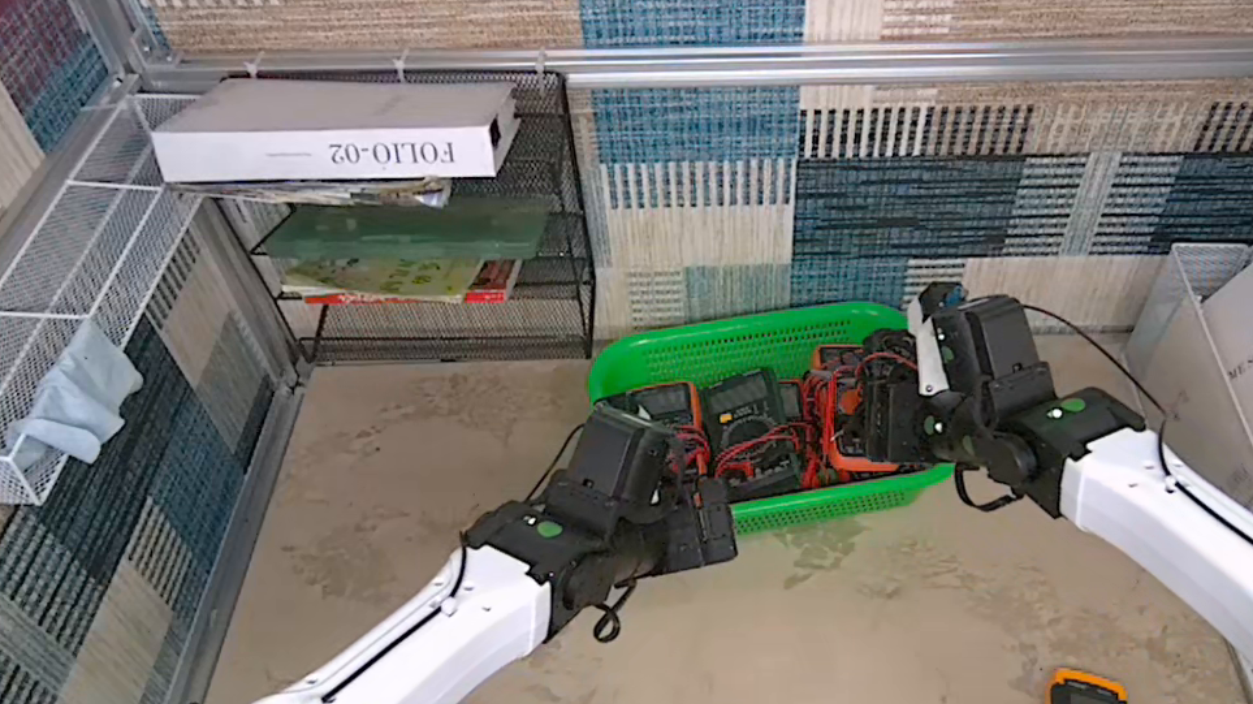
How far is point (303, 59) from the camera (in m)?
0.939
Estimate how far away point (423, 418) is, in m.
1.168
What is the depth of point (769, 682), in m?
0.943
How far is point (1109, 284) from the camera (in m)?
1.216
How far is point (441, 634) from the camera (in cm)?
53.2
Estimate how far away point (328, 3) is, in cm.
91.3
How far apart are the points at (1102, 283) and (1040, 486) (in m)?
0.664
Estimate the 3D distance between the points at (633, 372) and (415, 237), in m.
0.276
